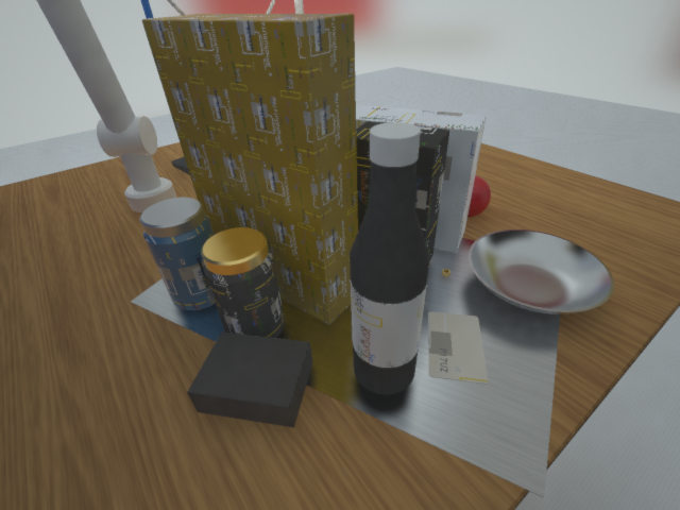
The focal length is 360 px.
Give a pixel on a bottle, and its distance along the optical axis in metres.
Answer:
(389, 266), 0.248 metres

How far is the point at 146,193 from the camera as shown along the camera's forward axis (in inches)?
24.09

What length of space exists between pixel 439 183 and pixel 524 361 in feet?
0.659

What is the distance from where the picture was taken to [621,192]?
0.614 metres

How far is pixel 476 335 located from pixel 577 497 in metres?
0.971

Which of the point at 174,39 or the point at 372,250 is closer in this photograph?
the point at 372,250

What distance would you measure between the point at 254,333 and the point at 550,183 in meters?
0.584

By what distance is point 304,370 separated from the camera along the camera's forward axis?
332mm

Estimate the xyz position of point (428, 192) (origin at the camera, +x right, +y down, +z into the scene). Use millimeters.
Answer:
(90, -63, 369)

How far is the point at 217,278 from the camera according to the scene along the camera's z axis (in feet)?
1.064

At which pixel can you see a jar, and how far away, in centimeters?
[243,283], 32.4 centimeters

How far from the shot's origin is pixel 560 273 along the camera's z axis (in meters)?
0.448

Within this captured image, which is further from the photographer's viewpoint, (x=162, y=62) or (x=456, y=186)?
(x=456, y=186)

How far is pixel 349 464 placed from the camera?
28.7 centimetres

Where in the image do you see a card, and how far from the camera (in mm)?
(456,347), 370 mm

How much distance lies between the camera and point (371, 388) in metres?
0.333

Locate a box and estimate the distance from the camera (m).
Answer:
[271, 137], 0.306 m

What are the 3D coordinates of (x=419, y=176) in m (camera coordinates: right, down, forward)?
(0.079, -0.078, 0.364)

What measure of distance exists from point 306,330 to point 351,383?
8.1cm

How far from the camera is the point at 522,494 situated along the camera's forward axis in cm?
26.6

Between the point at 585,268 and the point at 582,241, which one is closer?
the point at 585,268
